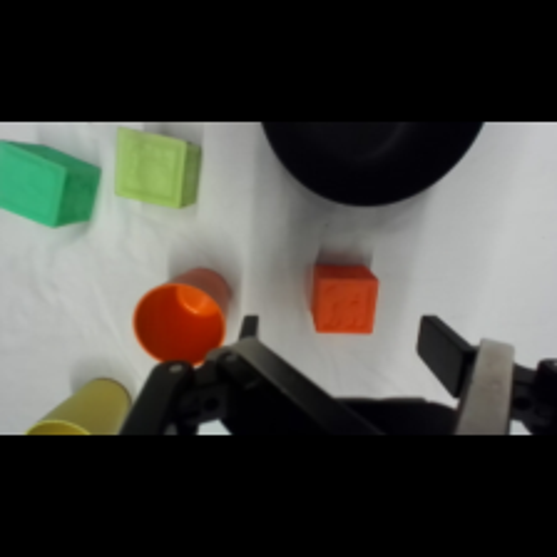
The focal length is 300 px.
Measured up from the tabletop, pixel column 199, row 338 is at 3.9 centimeters.
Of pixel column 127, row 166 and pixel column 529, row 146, pixel column 127, row 166 is higher.
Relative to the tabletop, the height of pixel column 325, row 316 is 5.3 centimeters.
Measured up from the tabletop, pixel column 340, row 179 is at 2.7 centimeters.
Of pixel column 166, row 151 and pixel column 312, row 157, pixel column 166, row 151 is higher.
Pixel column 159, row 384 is 22.8 centimeters above the tabletop.
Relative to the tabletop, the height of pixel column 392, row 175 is 2.6 centimeters.
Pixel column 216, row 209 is 0.0 centimeters above the tabletop.
